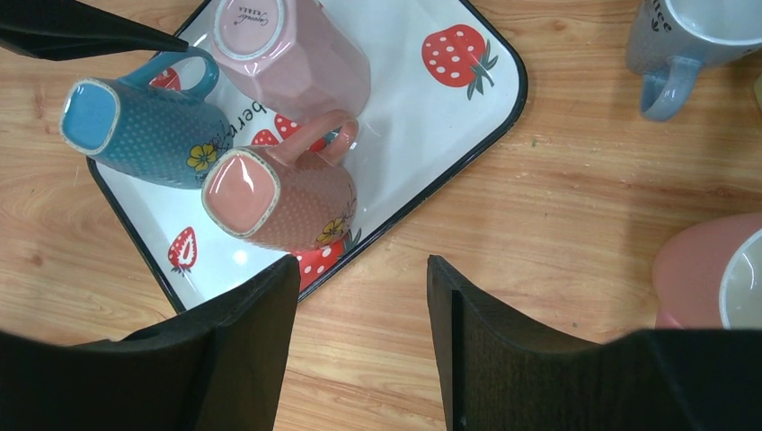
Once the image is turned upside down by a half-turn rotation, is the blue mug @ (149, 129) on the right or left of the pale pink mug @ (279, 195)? right
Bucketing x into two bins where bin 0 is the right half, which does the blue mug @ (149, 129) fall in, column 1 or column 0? column 1
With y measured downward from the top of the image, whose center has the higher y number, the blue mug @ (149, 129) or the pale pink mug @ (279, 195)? the pale pink mug
